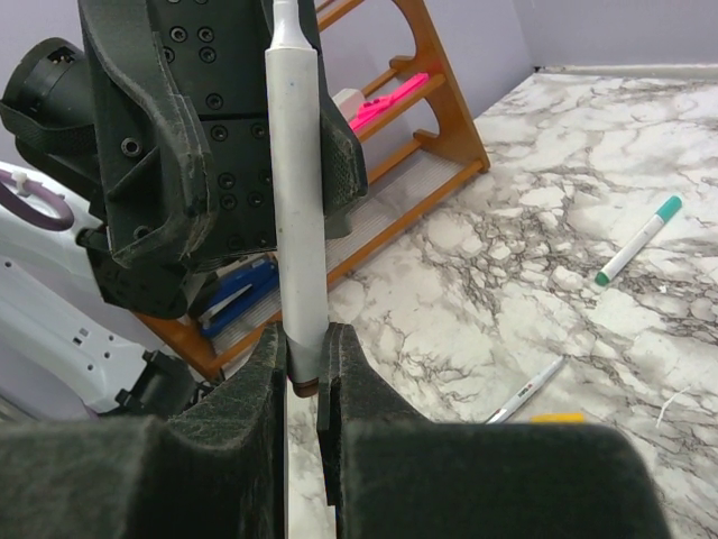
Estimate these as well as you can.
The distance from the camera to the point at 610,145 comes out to 61.2 centimeters.
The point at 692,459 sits 33.1 centimeters from the camera.
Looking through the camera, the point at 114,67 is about 13.0 centimeters away.
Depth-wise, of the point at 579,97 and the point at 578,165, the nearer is the point at 578,165.
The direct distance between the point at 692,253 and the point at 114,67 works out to 48.5 centimeters.
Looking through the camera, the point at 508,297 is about 51.3 centimeters away.
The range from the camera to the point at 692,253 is 44.6 centimeters.
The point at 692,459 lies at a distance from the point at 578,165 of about 38.3 centimeters.
